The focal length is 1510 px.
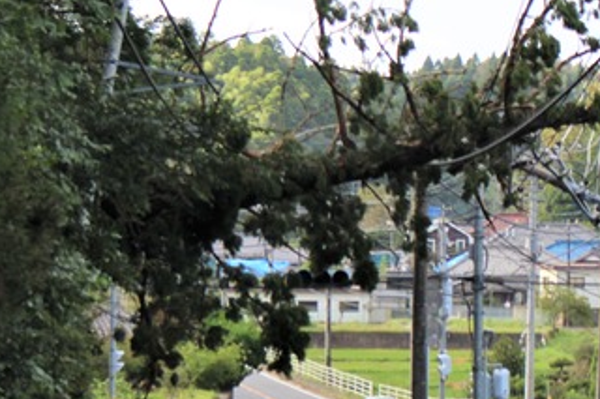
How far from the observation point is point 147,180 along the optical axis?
16.4 metres

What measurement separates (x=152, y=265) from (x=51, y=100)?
4.74 m

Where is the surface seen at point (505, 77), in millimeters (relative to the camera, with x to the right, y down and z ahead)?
(2273, -1346, 16745)

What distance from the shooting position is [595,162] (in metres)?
20.0

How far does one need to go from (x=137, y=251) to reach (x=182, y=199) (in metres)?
1.20

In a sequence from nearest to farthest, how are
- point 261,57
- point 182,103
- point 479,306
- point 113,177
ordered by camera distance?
1. point 113,177
2. point 182,103
3. point 479,306
4. point 261,57

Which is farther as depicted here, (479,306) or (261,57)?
(261,57)

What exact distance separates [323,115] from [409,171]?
310 cm

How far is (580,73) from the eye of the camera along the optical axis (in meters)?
16.2

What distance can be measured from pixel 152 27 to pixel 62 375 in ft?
29.7

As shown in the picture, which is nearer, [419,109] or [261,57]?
[419,109]

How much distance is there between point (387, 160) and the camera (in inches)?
700

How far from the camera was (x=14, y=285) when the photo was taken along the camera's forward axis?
10.5 metres

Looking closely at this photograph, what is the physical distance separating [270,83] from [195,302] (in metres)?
25.2

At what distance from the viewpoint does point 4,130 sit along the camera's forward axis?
9976 millimetres

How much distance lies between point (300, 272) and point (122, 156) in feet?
12.8

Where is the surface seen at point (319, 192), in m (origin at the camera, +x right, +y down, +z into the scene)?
(0.24, -0.09, 18.10)

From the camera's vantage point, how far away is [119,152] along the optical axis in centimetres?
1637

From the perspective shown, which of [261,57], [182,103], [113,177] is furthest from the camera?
[261,57]

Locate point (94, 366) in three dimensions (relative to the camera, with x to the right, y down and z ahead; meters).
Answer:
(-3.00, 2.44, 22.05)

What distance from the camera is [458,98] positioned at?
59.4 feet

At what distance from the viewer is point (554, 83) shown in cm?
1704

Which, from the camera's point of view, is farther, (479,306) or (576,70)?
(479,306)
